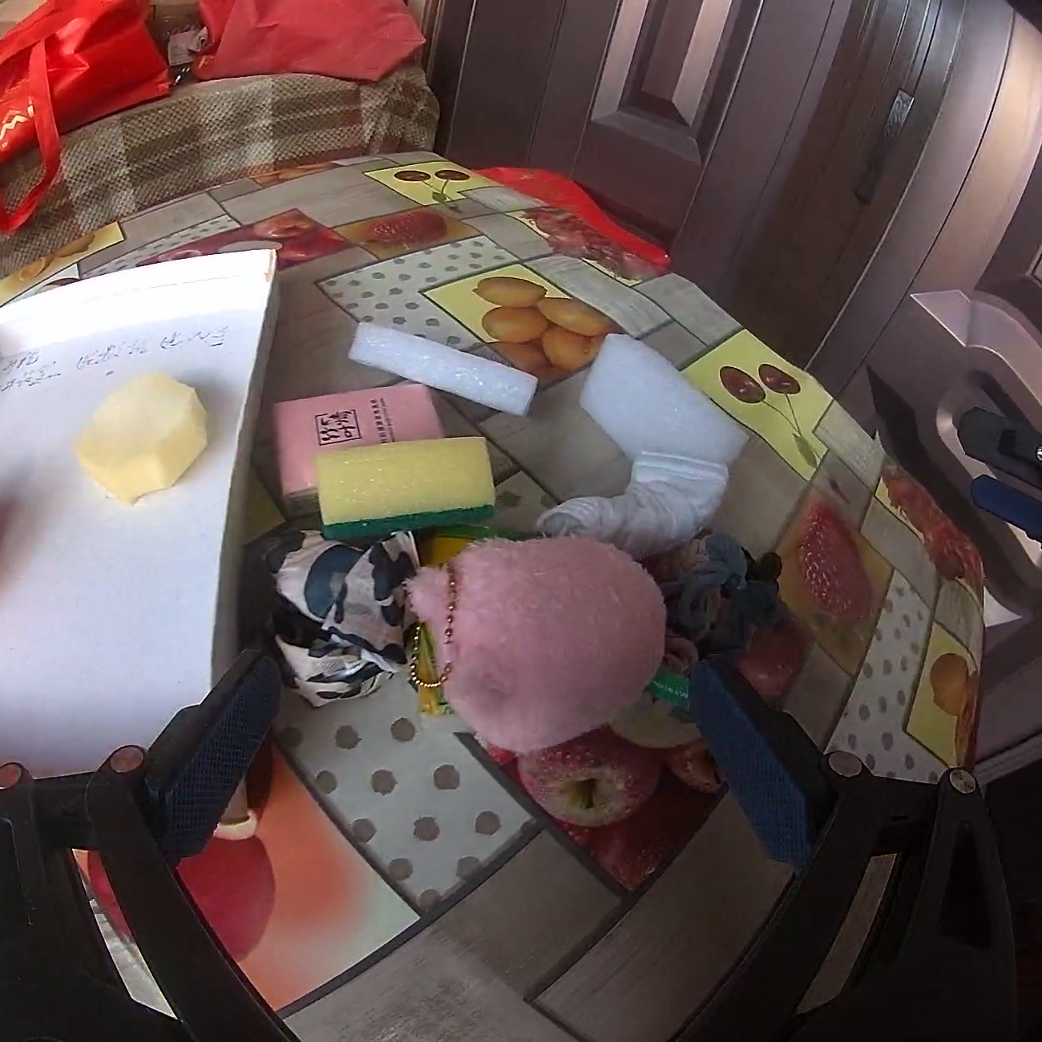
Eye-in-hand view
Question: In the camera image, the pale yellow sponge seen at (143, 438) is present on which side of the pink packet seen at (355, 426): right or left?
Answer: left

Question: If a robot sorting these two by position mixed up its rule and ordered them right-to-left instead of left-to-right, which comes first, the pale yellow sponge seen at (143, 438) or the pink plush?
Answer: the pink plush

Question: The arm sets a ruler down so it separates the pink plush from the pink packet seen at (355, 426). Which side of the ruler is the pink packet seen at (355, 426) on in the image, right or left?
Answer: left

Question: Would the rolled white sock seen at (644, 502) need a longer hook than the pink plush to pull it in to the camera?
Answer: yes

